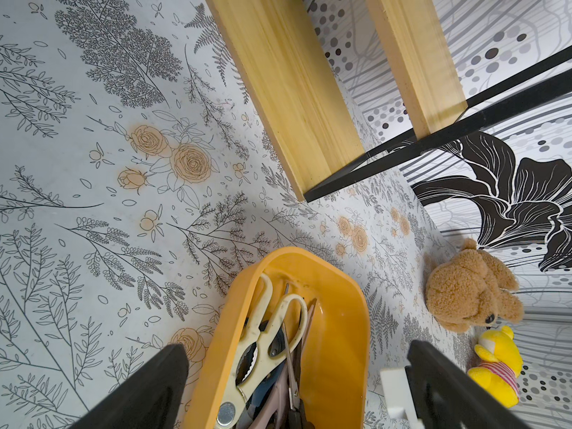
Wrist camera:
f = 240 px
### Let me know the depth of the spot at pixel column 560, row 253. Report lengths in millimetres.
552 millimetres

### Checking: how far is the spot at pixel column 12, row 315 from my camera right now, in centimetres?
15.7 centimetres

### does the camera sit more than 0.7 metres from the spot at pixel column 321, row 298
no

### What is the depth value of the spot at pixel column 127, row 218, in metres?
0.205 metres

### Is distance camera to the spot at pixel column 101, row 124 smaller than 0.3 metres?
yes

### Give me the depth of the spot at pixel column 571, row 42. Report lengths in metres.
0.330 metres

